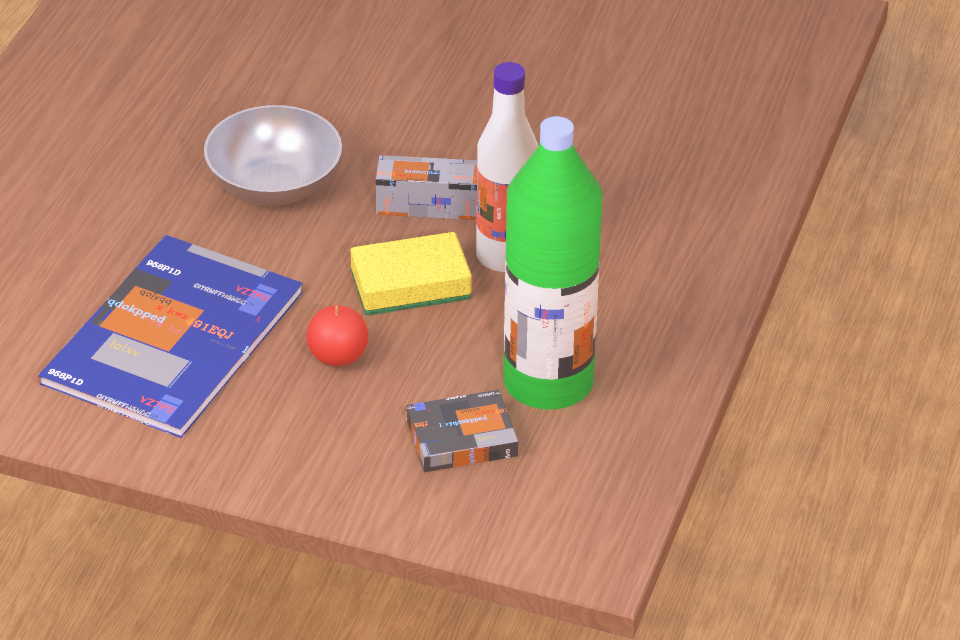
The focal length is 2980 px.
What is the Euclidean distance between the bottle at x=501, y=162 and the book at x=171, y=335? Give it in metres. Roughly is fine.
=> around 0.4 m
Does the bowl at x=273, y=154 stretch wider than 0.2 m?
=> no
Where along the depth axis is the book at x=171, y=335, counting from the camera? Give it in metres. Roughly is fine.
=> around 2.9 m
